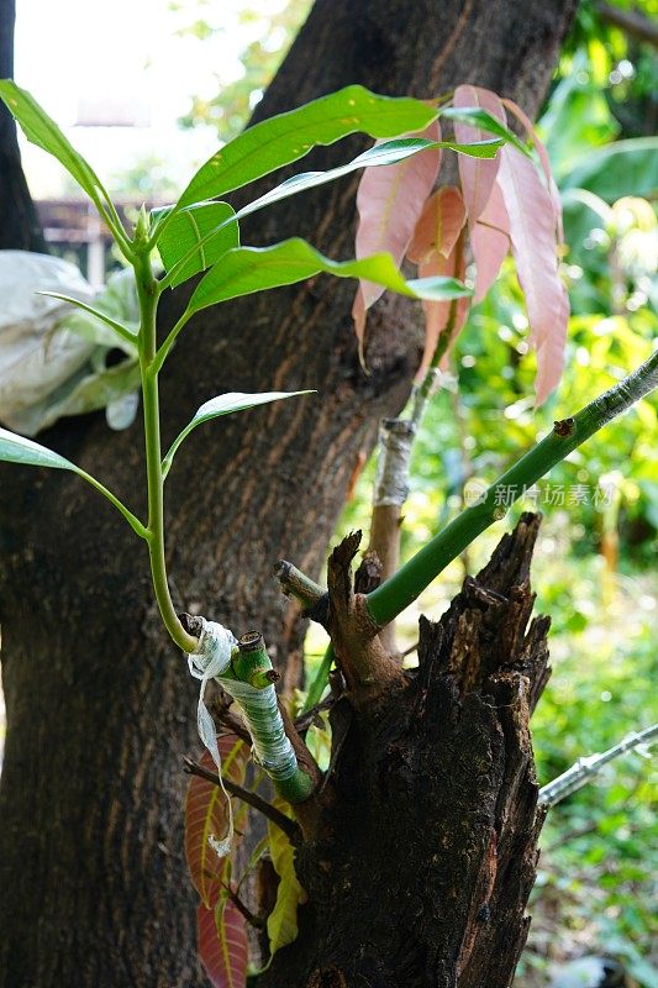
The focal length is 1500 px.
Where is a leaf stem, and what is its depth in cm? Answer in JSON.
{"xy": [152, 451], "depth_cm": 60.5}
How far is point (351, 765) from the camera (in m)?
0.758
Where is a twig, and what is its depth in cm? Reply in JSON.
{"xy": [248, 799], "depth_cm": 75.5}
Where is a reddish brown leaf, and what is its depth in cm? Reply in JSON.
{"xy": [211, 816], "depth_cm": 79.4}
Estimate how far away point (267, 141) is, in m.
0.598
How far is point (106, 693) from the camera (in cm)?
101.7
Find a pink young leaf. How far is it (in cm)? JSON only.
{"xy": [535, 263], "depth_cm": 78.9}
